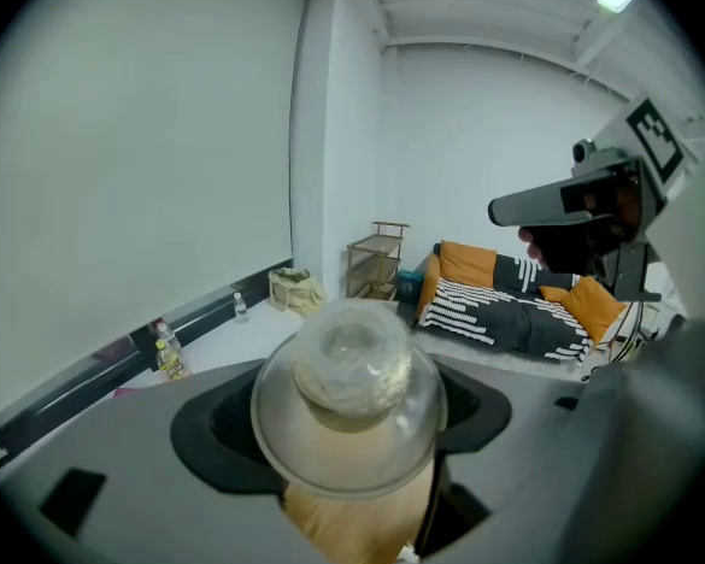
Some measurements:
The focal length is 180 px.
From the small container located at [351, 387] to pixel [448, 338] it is 169.6 centimeters.
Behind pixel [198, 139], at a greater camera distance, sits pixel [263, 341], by 36.3 centimeters.
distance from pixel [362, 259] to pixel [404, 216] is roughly 65.3 centimeters
